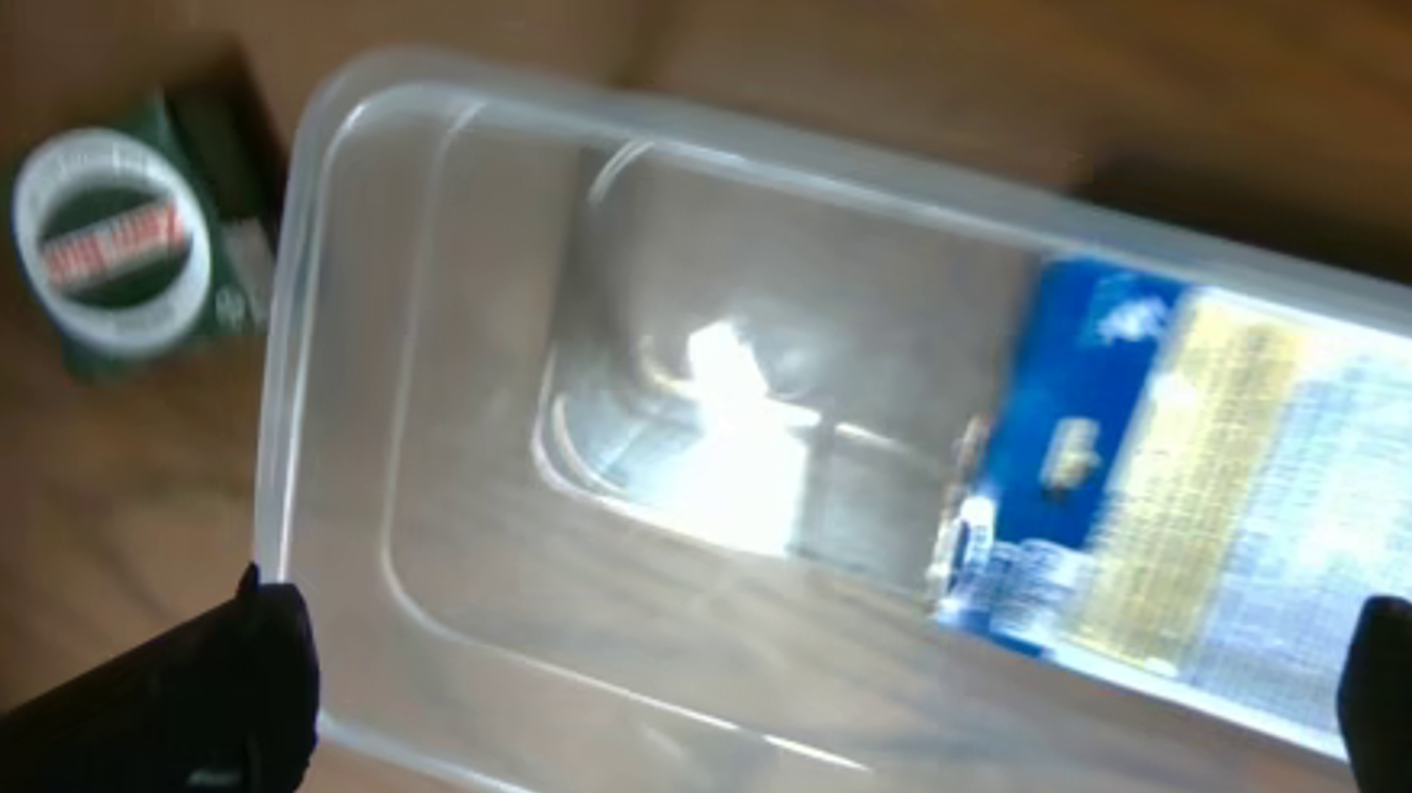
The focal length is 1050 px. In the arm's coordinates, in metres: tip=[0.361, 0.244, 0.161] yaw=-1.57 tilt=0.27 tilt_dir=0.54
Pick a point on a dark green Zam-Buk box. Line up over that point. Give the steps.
Dark green Zam-Buk box: at (149, 188)
Going straight down, the gripper lands at: (926, 301)
Gap right in the picture ~ -0.194 m
Gap up in the picture ~ 0.026 m
Picture right, in the arm's axes = (cos(yaw), sin(yaw)) = (cos(-1.57), sin(-1.57)) = (0.001, -1.000)
Picture up, in the arm's axes = (-sin(yaw), cos(yaw)) = (1.000, 0.001)
Move = gap right * picture right + gap up * picture up = -0.194 * (0.001, -1.000) + 0.026 * (1.000, 0.001) = (0.026, 0.194) m
Target = tip + move = (0.361, 0.244) + (0.026, 0.194) = (0.387, 0.438) m
Length of the move = sqrt(0.026**2 + 0.194**2) = 0.196 m
Lined up before the move (within 0.02 m)? 0.196 >= 0.02, so no
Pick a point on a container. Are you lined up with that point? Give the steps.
Container: at (652, 311)
Going straight down, the gripper lands at: (926, 301)
Gap right in the picture ~ -0.072 m
Gap up in the picture ~ -0.006 m
Picture right, in the arm's axes = (cos(yaw), sin(yaw)) = (cos(-1.57), sin(-1.57)) = (0.001, -1.000)
Picture up, in the arm's axes = (-sin(yaw), cos(yaw)) = (1.000, 0.001)
Move = gap right * picture right + gap up * picture up = -0.072 * (0.001, -1.000) + (-0.006) * (1.000, 0.001) = (-0.006, 0.072) m
Target = tip + move = (0.361, 0.244) + (-0.006, 0.072) = (0.355, 0.316) m
Length of the move = sqrt((-0.006)**2 + 0.072**2) = 0.072 m
Lined up (within 0.02 m)? 0.072 >= 0.02, so no
